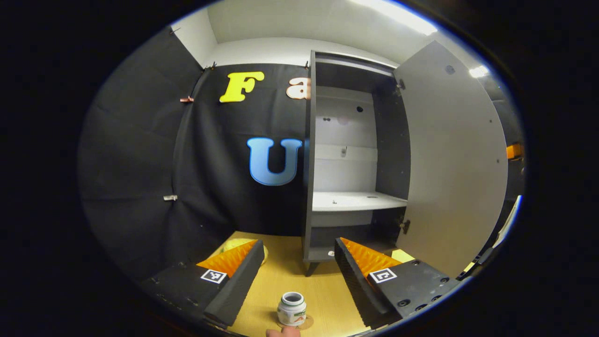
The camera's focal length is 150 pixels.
<question>I'd like to know the distance between the cabinet at pixel (355, 159) and the surface at (221, 90).</question>
<answer>roughly 1008 millimeters</answer>
<question>What's the spatial distance between the surface at (372, 159) and the surface at (263, 98)?</question>
<answer>roughly 781 millimeters</answer>
<question>How far away does the surface at (372, 159) sit from the point where this was shot?</question>
<answer>roughly 683 millimeters</answer>
<question>distance camera the surface at (221, 90)</question>
<answer>roughly 801 millimeters</answer>
<question>Check whether the distance from the camera to the surface at (355, 78) is below 1000 millimeters.</question>
<answer>yes</answer>
<question>In this image, which is closer: the surface at (238, 172) or the cabinet at pixel (355, 159)?</question>
<answer>the cabinet at pixel (355, 159)</answer>
<question>I want to know how far the surface at (334, 180) is from the surface at (359, 77).</question>
<answer>roughly 573 millimeters</answer>
<question>How far is the surface at (334, 180) from me, looking through this camera?</question>
<answer>roughly 687 millimeters</answer>
